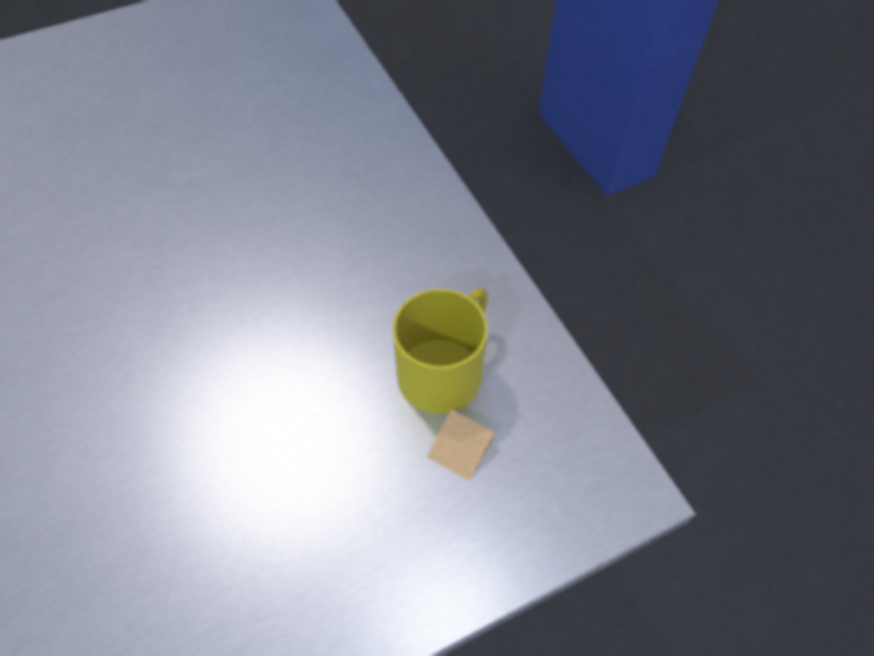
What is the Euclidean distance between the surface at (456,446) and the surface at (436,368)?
~3.8 inches.

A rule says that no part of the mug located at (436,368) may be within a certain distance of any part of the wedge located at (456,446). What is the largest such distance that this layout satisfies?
~0.3 inches.

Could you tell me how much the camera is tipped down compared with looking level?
~57 degrees.

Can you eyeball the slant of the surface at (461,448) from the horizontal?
~25 degrees.

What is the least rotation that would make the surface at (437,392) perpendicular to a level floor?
~0 degrees.

